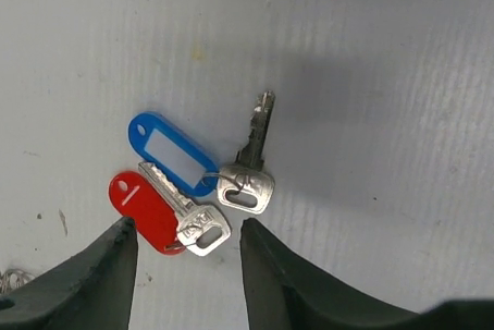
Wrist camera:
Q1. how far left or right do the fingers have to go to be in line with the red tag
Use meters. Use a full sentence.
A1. The horizontal offset in the image from the tool tip to the red tag is 0.027 meters to the left.

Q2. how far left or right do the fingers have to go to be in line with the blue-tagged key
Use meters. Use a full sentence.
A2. The horizontal offset in the image from the tool tip to the blue-tagged key is 0.015 meters to the left.

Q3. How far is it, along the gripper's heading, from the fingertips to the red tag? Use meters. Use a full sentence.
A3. In the gripper's forward direction, the gap from the tips to the red tag measures 0.041 meters.

